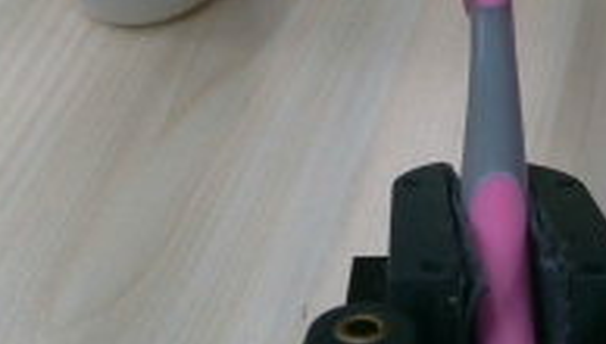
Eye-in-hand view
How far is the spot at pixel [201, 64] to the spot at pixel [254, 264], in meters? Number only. 0.082
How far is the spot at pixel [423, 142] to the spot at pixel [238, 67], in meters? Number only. 0.074
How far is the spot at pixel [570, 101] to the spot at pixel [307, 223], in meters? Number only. 0.088
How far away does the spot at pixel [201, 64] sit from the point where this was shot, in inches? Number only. 9.7
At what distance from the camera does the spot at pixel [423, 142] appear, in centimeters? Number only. 20.6
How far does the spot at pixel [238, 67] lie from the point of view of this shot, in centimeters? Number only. 24.2
